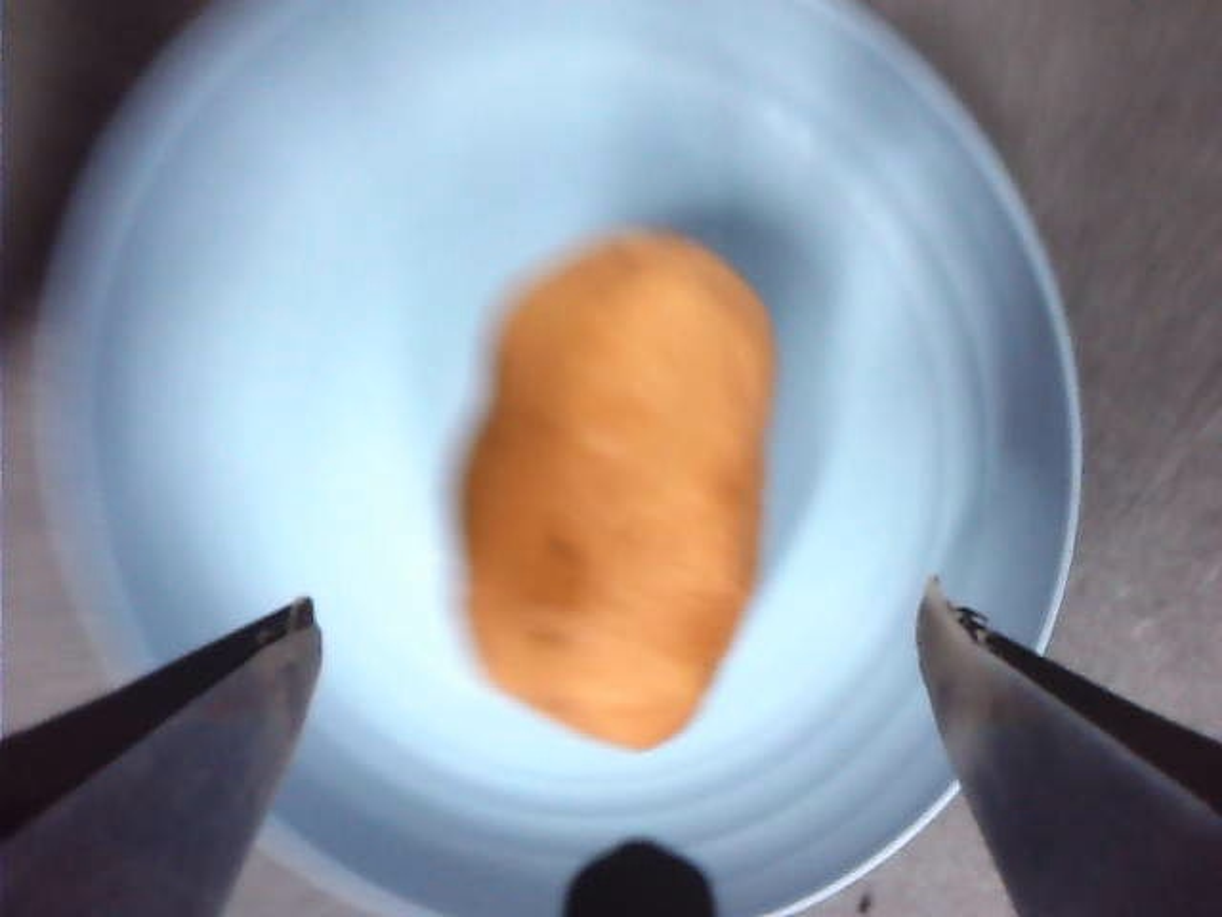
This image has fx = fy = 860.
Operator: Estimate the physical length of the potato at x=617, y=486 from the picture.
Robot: ~9.3 centimeters
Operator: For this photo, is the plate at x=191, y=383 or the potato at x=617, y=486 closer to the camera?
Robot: The potato
